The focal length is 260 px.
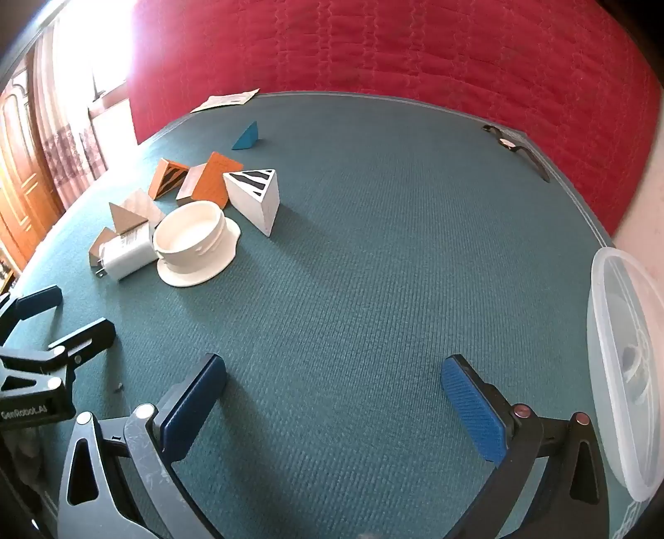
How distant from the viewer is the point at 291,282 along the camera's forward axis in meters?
0.141

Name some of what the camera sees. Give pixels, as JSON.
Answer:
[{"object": "clear tub", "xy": [623, 372]}]

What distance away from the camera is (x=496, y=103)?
14.67 inches

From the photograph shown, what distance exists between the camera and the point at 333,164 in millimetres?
225

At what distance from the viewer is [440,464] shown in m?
0.082

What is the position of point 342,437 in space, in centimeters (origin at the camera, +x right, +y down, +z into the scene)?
(0.4, 6.5, 9.2)

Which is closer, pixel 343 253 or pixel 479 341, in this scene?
pixel 479 341

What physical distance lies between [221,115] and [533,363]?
0.552 metres

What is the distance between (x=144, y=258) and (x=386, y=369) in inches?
6.60

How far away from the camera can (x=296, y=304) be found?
0.132 meters

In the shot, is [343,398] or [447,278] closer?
[343,398]

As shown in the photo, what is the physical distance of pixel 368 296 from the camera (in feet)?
0.444

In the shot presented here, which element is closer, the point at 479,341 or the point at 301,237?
the point at 479,341

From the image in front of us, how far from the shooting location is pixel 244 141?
0.249 meters

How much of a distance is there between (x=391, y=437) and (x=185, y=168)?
10.89 inches

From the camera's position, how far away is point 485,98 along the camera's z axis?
0.375 metres

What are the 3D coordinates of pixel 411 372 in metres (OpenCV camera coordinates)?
(0.036, 0.042, 0.109)

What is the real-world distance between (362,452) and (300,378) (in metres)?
0.043
